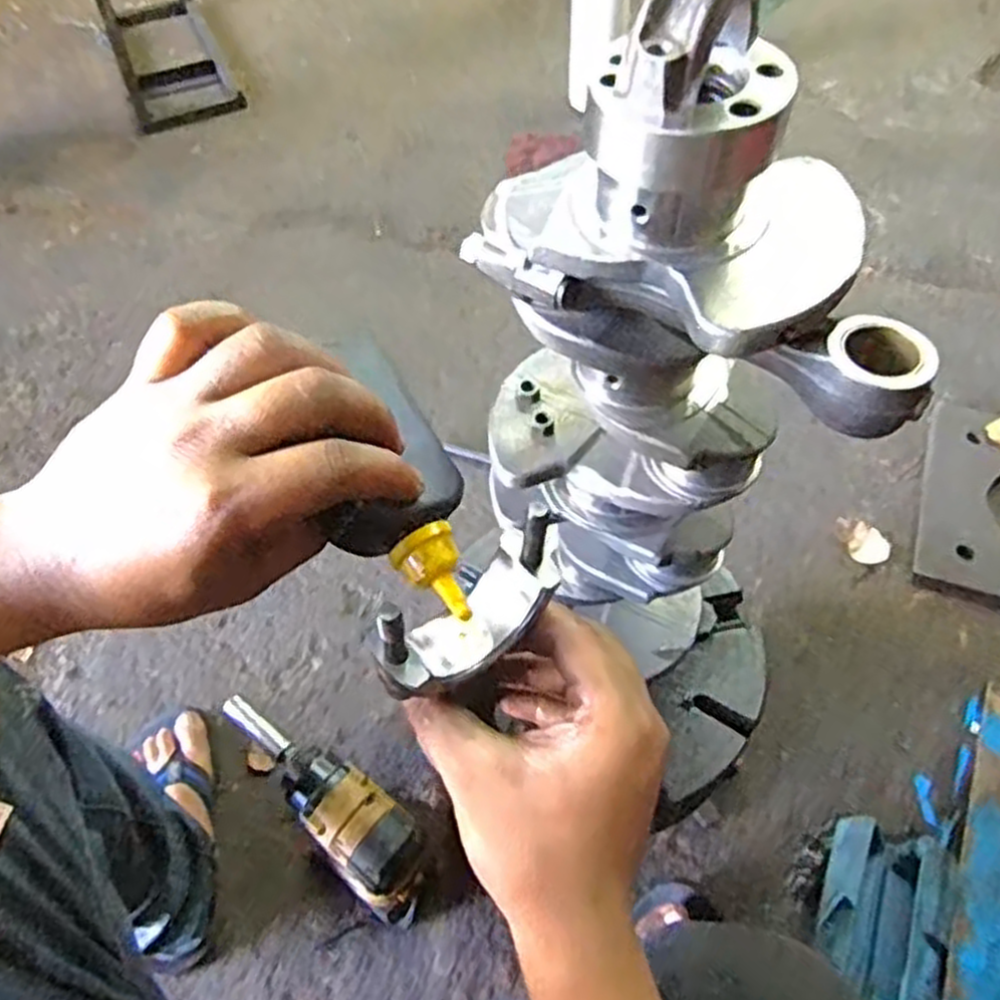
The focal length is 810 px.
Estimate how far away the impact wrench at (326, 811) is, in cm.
76.3
